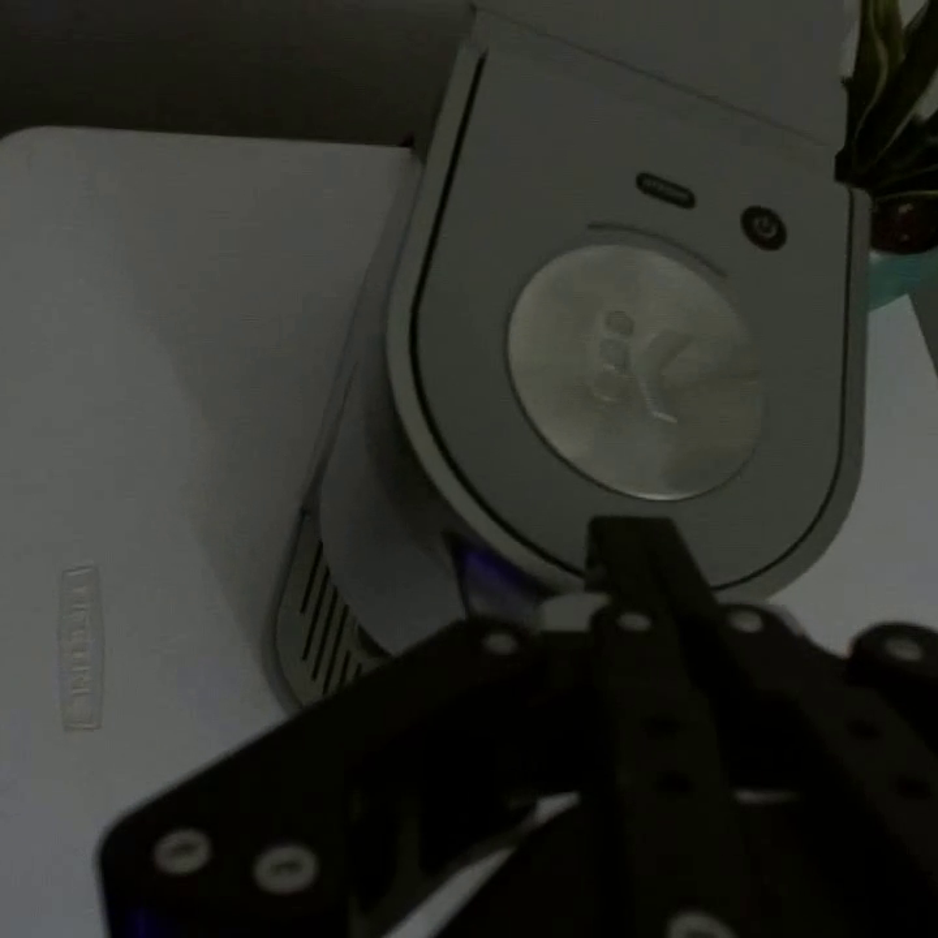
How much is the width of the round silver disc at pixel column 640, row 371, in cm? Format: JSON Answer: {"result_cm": 6.1}
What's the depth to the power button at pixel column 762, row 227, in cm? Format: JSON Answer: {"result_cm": 23.5}
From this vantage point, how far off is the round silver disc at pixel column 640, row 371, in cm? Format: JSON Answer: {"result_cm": 21.0}
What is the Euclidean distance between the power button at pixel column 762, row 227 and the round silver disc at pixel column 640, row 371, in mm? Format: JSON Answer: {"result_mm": 57}
